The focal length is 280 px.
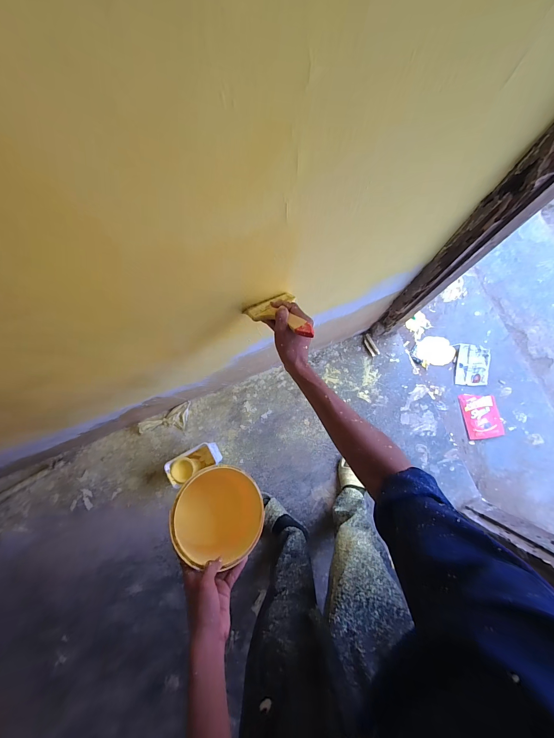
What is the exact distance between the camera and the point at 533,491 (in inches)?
46.01

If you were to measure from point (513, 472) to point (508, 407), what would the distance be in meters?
0.275

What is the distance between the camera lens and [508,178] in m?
0.451

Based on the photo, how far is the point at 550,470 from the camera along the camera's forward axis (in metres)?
1.179

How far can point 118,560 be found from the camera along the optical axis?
1.228m

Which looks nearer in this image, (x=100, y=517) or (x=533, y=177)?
(x=533, y=177)

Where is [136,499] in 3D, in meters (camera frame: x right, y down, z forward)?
(-0.616, 0.573, 1.226)

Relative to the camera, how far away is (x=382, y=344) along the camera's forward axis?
1251 mm

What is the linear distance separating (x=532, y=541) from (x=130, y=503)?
1.446 m

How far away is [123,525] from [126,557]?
0.448ft

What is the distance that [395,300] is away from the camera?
950mm

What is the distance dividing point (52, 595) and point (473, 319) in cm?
230.4

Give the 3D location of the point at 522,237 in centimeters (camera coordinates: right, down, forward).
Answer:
(124.1, -66.7, 141.2)

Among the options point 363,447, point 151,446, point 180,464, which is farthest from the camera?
point 151,446

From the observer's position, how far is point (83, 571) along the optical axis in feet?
4.025

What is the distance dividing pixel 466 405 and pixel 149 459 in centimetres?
141.6

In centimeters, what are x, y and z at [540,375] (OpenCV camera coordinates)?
(118.5, 2.8, 125.7)

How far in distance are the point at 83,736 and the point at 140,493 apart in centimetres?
101.1

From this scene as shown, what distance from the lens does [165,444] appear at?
4.046ft

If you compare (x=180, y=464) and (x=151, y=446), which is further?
(x=151, y=446)

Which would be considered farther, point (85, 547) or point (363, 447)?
point (85, 547)

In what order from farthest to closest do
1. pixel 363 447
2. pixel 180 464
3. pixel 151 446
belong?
1. pixel 151 446
2. pixel 180 464
3. pixel 363 447

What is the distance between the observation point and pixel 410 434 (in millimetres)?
1186
